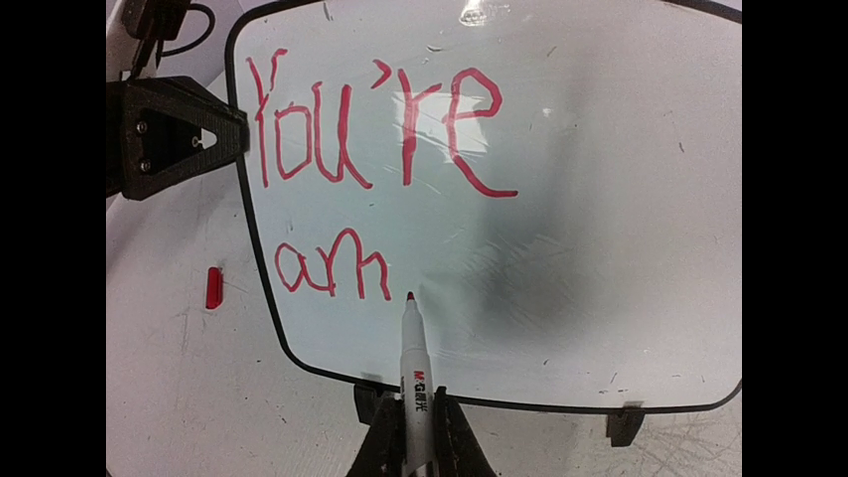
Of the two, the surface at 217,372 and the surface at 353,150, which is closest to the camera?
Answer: surface at 353,150
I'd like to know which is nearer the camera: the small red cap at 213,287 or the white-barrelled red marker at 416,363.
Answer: white-barrelled red marker
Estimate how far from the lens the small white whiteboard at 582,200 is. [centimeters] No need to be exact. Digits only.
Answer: 12
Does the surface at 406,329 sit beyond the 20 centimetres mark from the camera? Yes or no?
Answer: no
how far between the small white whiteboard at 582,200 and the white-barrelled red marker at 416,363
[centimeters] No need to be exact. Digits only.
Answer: 9
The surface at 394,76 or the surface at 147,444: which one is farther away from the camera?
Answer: surface at 147,444
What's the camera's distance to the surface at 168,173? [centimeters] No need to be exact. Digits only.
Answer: 14
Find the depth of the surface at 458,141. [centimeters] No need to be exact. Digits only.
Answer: 13
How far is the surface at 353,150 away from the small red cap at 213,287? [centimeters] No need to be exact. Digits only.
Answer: 24
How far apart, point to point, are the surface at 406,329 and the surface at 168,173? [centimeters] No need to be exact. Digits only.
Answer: 14
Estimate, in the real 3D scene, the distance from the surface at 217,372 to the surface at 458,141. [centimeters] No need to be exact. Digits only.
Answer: 27
